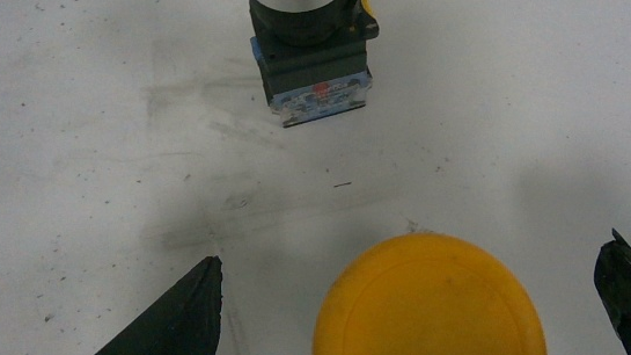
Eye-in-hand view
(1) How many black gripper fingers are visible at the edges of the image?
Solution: There are two black gripper fingers visible.
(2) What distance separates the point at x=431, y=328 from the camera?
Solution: The depth is 7.4 centimeters.
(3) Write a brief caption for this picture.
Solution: Gripper above a scuffed pale surface
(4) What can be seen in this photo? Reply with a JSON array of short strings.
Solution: ["round orange object", "dark block-shaped object with a label", "two black gripper fingers", "scuffed pale surface"]
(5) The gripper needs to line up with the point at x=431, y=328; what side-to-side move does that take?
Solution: Roughly 0.5 centimeters to the right for the point at x=431, y=328.
